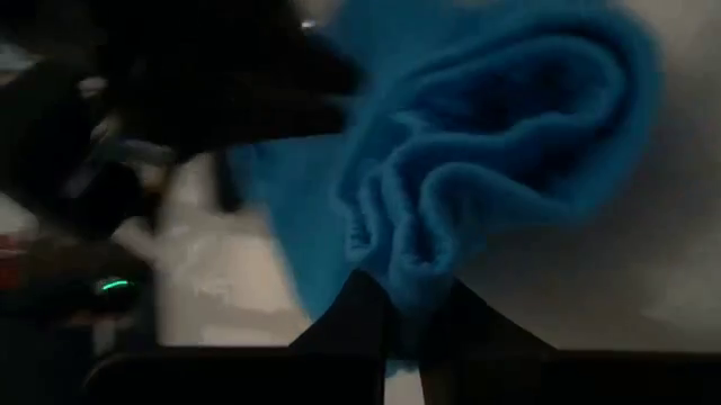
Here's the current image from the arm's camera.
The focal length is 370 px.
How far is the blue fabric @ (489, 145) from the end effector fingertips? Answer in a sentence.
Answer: That's about 4 centimetres.
